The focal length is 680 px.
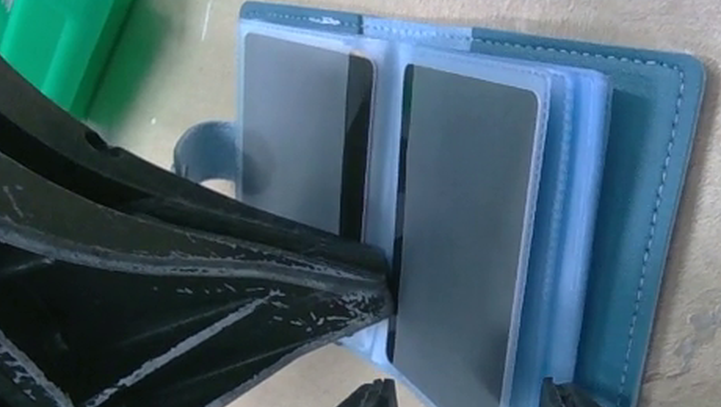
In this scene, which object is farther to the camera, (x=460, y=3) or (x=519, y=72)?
(x=460, y=3)

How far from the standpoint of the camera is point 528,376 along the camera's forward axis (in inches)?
6.02

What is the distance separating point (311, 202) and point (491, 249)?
74 millimetres

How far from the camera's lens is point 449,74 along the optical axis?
0.16m

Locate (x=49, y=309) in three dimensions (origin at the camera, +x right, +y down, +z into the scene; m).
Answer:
(-0.066, 0.023, 0.158)

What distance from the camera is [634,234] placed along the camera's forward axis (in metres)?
0.14

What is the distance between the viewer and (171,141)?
297 mm

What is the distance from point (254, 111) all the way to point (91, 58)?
11.7cm

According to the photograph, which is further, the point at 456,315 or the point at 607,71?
the point at 456,315

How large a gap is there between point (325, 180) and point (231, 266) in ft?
0.17

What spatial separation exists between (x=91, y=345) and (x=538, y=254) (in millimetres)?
104

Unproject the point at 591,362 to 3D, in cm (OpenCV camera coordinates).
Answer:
(5.5, 3.8, 15.4)

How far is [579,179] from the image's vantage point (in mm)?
139

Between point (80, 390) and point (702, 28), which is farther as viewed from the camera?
point (80, 390)

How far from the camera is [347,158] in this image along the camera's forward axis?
198 mm

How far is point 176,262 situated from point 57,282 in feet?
0.08

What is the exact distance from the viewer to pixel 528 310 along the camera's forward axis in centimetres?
14.9

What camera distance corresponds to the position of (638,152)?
0.14 meters

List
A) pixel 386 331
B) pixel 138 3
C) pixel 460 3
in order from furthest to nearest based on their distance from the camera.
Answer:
pixel 138 3, pixel 386 331, pixel 460 3

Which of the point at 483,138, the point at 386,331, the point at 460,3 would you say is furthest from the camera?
the point at 386,331

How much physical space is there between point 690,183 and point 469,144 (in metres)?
0.05

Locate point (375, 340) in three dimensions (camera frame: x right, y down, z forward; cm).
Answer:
(0.5, 4.1, 20.2)

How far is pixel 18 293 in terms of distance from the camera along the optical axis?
0.496 feet
